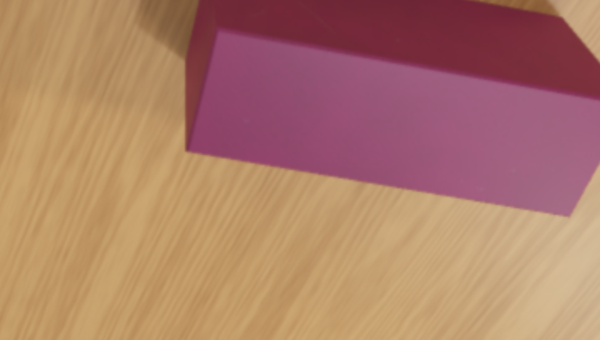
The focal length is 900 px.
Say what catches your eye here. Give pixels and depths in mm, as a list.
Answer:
- block (395, 87): 199 mm

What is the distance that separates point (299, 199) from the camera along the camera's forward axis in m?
0.270

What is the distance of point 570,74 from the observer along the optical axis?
214 mm

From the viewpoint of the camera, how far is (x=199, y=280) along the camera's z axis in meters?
0.284

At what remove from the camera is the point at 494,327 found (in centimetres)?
30.7

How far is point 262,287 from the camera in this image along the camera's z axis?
0.945ft

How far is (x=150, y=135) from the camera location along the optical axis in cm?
25.2

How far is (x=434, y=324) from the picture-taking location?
11.96 inches
